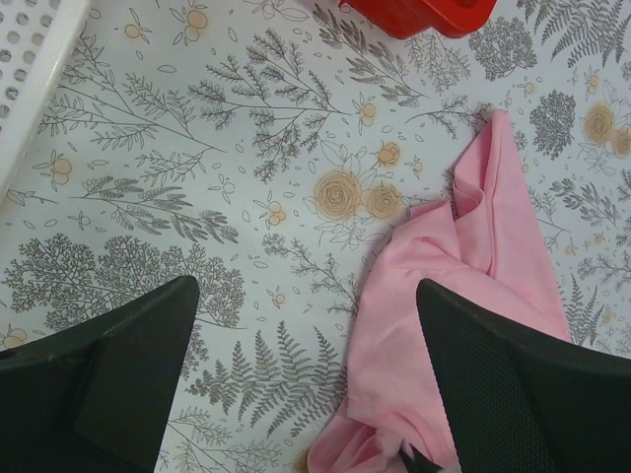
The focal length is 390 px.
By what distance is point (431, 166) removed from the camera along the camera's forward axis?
1.080ft

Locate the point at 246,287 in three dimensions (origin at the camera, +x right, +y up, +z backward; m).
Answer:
(-0.046, -0.036, -0.296)

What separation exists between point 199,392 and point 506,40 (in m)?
0.39

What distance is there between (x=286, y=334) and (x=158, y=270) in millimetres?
111

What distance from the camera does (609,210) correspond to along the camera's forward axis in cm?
40.5

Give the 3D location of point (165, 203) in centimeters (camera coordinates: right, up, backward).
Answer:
(-9.9, 2.5, -26.8)

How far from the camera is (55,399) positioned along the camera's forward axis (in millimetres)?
68

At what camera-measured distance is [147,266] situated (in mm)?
271

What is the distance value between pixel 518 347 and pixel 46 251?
27.4 cm

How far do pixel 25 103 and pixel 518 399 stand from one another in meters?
0.21

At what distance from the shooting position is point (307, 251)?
30.6 centimetres

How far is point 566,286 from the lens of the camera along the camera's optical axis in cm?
40.2

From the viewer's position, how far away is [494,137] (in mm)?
326

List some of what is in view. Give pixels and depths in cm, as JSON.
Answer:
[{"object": "pink shirt", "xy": [462, 286], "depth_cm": 33.5}]

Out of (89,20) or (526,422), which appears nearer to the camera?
(526,422)

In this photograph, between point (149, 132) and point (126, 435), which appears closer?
point (126, 435)

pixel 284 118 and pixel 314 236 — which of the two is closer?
pixel 284 118

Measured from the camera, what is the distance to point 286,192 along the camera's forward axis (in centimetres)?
29.3
